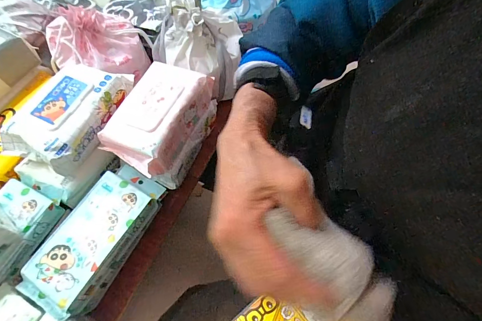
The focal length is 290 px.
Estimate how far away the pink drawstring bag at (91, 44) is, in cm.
55.9
